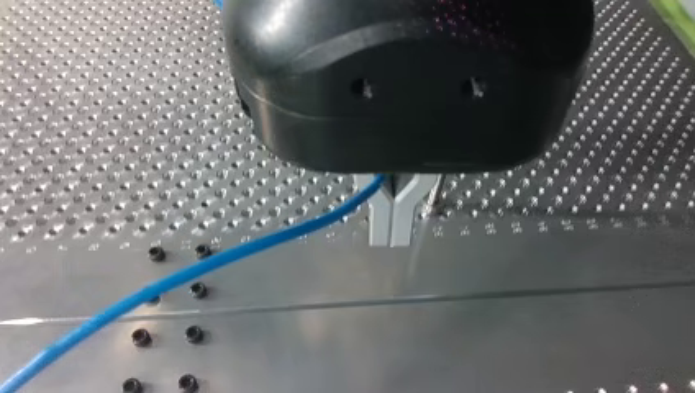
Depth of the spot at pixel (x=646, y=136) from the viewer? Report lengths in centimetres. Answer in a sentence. In camera coordinates, the spot at pixel (x=646, y=136) has a depth of 45.2 centimetres.
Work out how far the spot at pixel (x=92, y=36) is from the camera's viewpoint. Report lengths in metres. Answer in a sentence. The camera is separated from the spot at pixel (x=92, y=36) by 0.495 metres.
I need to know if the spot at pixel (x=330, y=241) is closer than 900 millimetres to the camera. Yes
